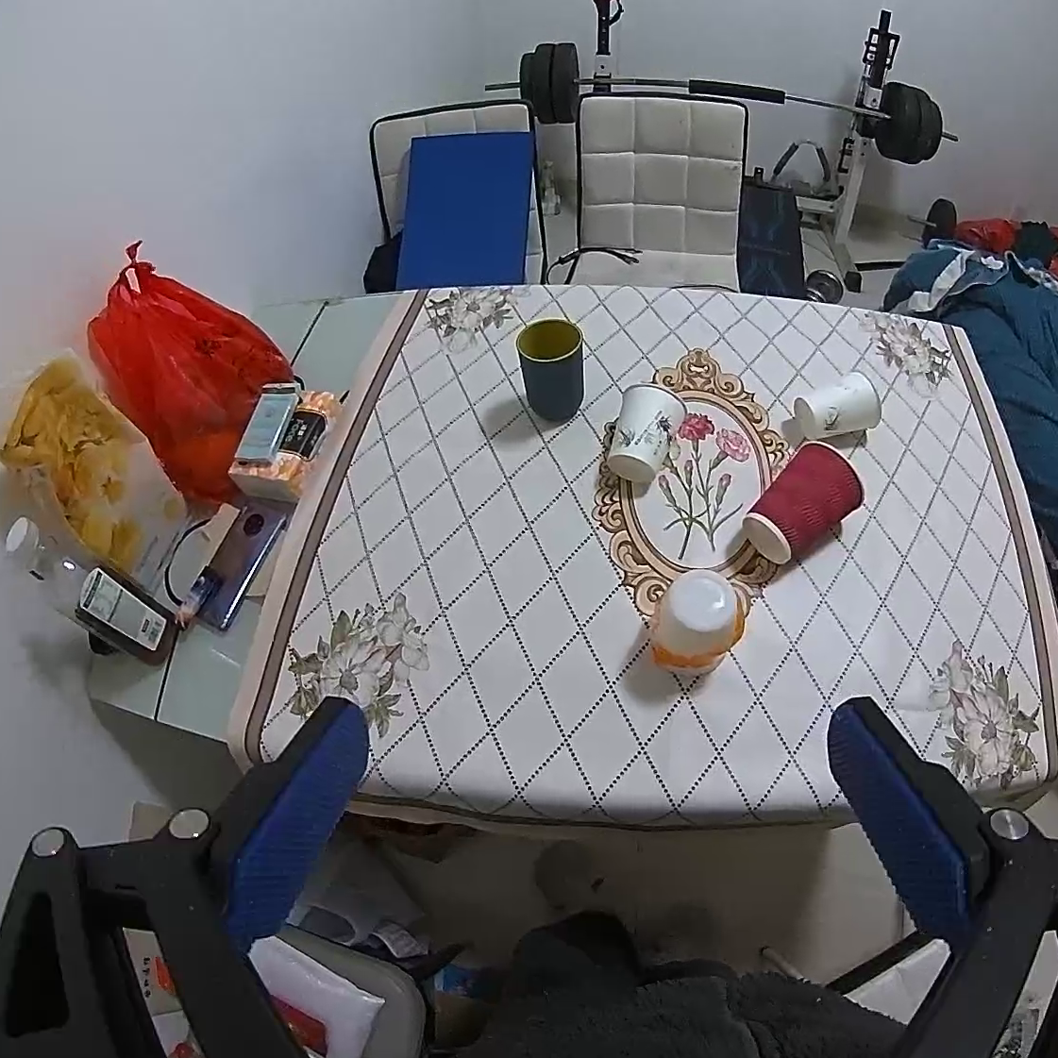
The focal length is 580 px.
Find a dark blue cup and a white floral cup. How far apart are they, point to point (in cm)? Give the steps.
Dark blue cup: at (551, 368), depth ≈ 57.6 cm
White floral cup: at (644, 431), depth ≈ 56.8 cm
Difference across the image ≈ 11.6 cm
Depth difference = 57.6 − 56.8 = 0.8 cm
Straight-line distance = √(difference across the image² + depth difference²) = √(11.6² + 0.8²) = 11.6 cm
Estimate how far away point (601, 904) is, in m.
0.936
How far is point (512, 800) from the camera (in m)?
0.448
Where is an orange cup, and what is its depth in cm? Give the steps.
Pixel: (697, 617)
Opposite edges: (656, 607), (739, 640)
Size in the image = √((739 − 656)² + (640 − 607)²) = 89 px
Actual size ≈ 7.3 cm
Depth = focal length × actual size ÷ size in the image = 580 × 7.3 ÷ 89 = 47.6 cm
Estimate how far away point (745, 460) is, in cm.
61.6
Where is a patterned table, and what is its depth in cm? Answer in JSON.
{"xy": [497, 611], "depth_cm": 53.6}
